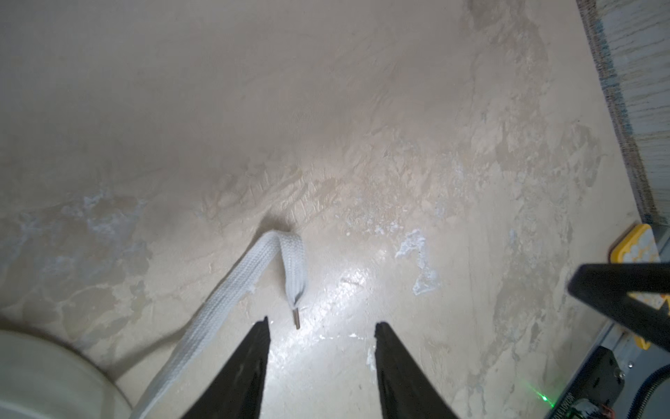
Find the distance between the surface at 380,150 and the surface at 244,248. Answer in centimeters. Digits only. 13
From the camera, how far is the surface at 143,240, in centimeters? Digits only. 14
what is distance of the surface at 314,288 to the camera
Answer in centimeters. Digits only. 18
which of the surface at 156,261 and the surface at 297,352 does the camera see from farther away surface at 297,352
is the surface at 380,150 further away than 50 cm from cam No
